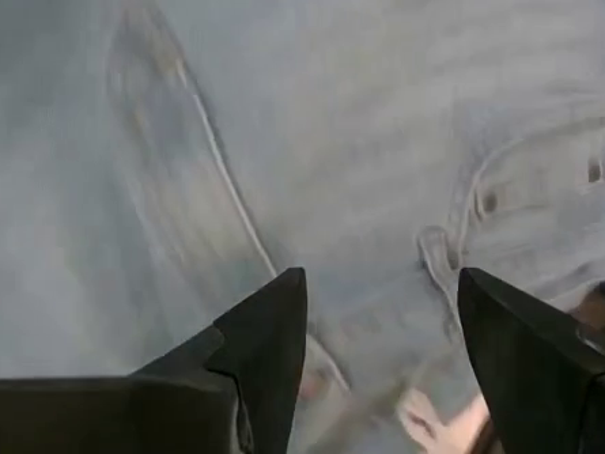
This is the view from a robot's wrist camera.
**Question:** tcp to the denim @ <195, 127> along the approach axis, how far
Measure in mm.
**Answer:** 94

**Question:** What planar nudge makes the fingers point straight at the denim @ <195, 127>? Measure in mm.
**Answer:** 74 to the left, then 26 up

